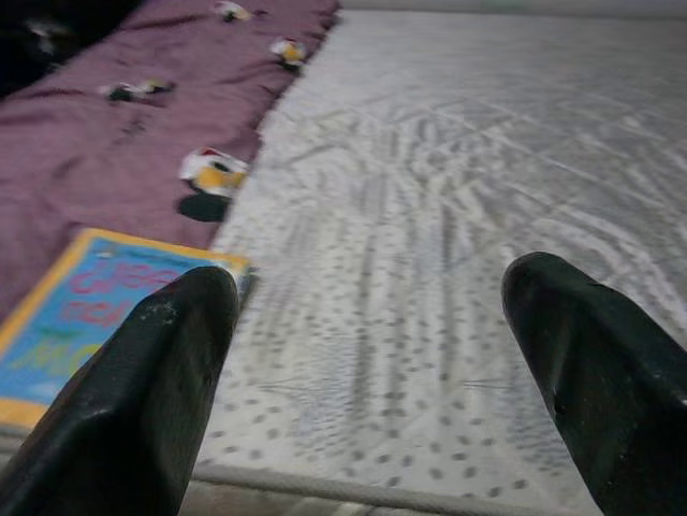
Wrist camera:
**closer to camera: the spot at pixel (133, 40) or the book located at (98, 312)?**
book located at (98, 312)

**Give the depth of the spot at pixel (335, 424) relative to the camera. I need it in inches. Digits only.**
12.6

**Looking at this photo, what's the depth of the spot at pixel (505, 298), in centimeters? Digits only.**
10.6

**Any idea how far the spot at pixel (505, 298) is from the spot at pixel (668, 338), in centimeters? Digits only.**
4.3

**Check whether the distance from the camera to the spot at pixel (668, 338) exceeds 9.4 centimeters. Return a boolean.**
False

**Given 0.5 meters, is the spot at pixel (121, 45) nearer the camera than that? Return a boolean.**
False

